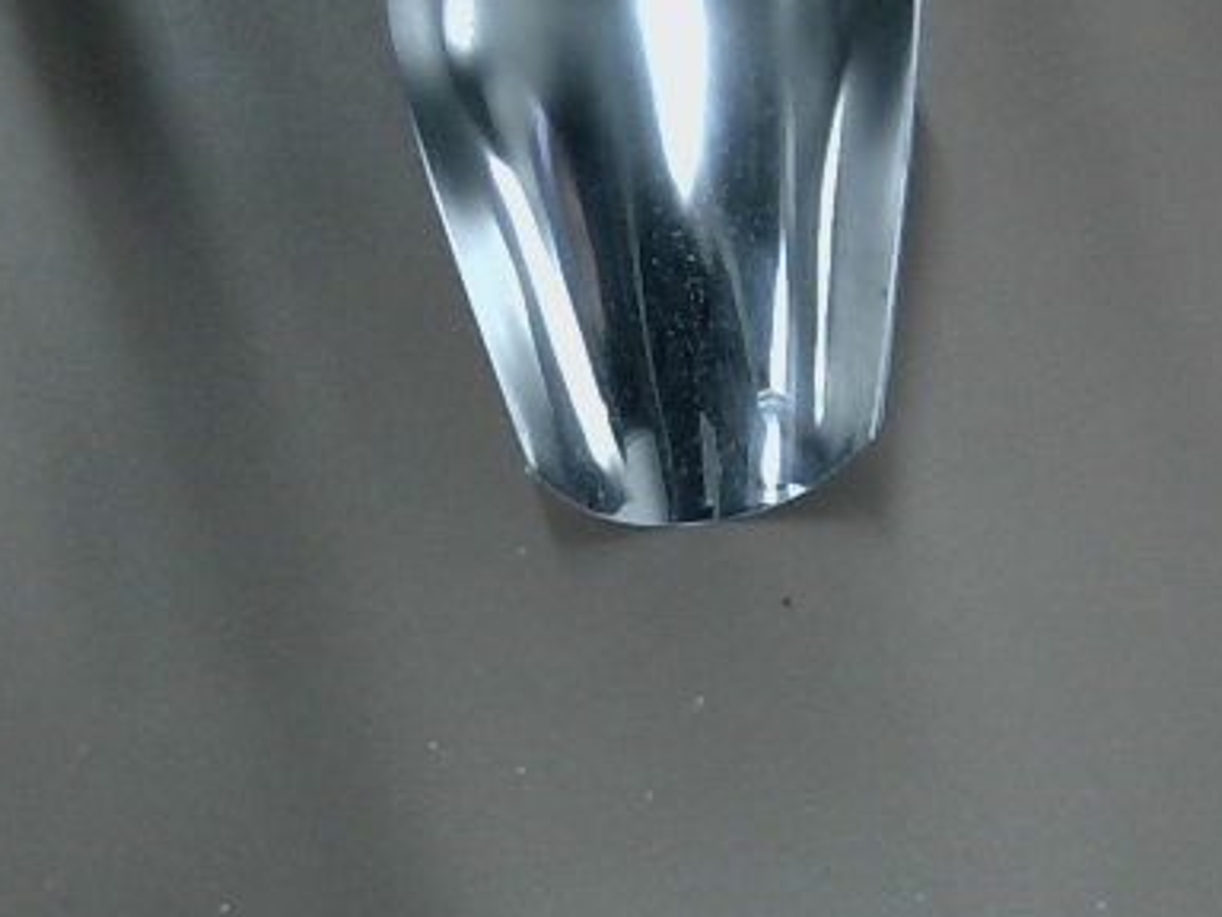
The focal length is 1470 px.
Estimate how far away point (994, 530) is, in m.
0.302
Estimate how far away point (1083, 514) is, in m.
0.302
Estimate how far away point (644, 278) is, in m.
0.281
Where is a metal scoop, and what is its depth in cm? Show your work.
Location: (657, 14)
Endpoints: (431, 173), (908, 173)
Apparent span = 908 − 431 = 477 px
True span ≈ 9.0 cm
Distance = focal length × true span ÷ apparent span = 1470 × 9.0 ÷ 477 = 27.7 cm
